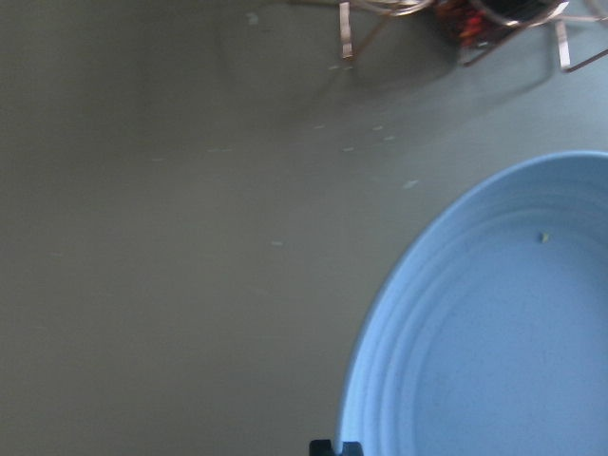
The spot at (x=93, y=376) appears at a camera distance of 23 cm.
The spot at (x=417, y=365) appears at a camera distance of 17 cm.
The spot at (x=21, y=290) appears at a camera distance of 22 cm.
The spot at (x=446, y=353) appears at a camera distance of 17 cm.
The spot at (x=420, y=100) appears at a camera distance of 29 cm.
The spot at (x=211, y=76) appears at a camera distance of 26 cm.
